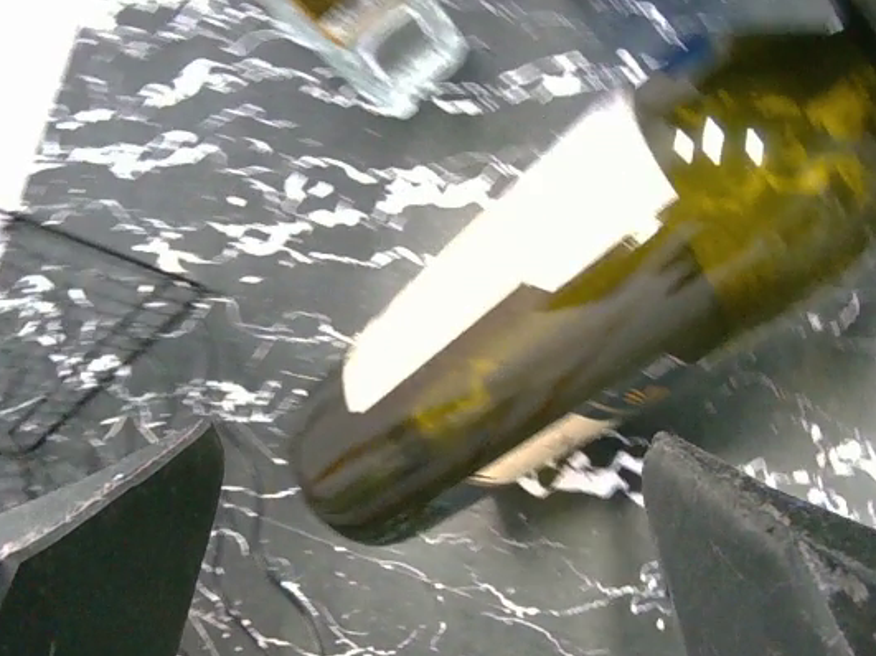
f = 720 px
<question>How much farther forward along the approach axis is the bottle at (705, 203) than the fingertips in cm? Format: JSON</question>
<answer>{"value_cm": 4.8}</answer>
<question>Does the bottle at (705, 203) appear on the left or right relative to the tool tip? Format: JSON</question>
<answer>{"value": "right"}</answer>
